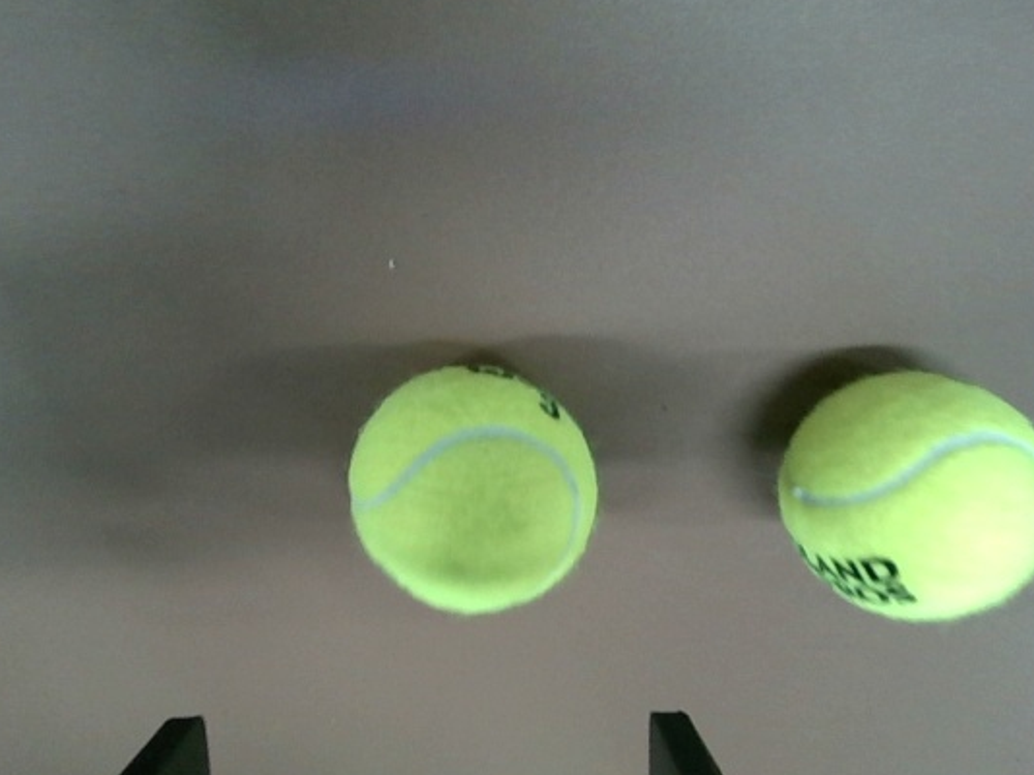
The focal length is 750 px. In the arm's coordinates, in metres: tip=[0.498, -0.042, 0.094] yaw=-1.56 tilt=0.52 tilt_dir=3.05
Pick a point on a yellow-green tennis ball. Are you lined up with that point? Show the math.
Yellow-green tennis ball: at (471, 469)
Going straight down, the gripper lands at: (443, 605)
Gap right in the picture ≈ 0.007 m
Gap up in the picture ≈ 0.038 m
Picture right, in the arm's axes = (cos(yaw), sin(yaw)) = (cos(-1.56), sin(-1.56)) = (0.011, -1.000)
Picture up, in the arm's axes = (-sin(yaw), cos(yaw)) = (1.000, 0.011)
Move = gap right × picture right + gap up × picture up = 0.007 × (0.011, -1.000) + 0.038 × (1.000, 0.011) = (0.038, -0.007) m
Goal = tip + move = (0.498, -0.042) + (0.038, -0.007) = (0.536, -0.049) m
Distance to move = √(0.038² + (-0.007)²) = 0.039 m
Lined up (within 0.02 m)? 0.039 ≥ 0.02, so no
